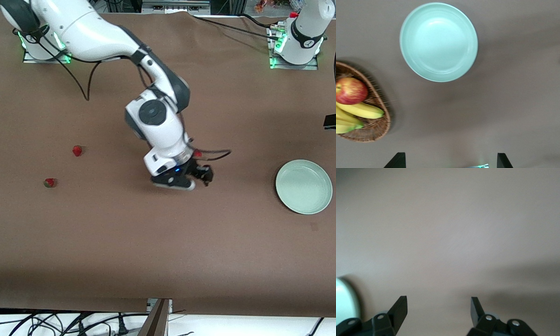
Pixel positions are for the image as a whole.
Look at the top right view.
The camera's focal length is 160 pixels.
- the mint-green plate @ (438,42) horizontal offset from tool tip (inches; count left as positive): 2
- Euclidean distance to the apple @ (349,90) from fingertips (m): 0.37
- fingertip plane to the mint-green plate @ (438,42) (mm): 270
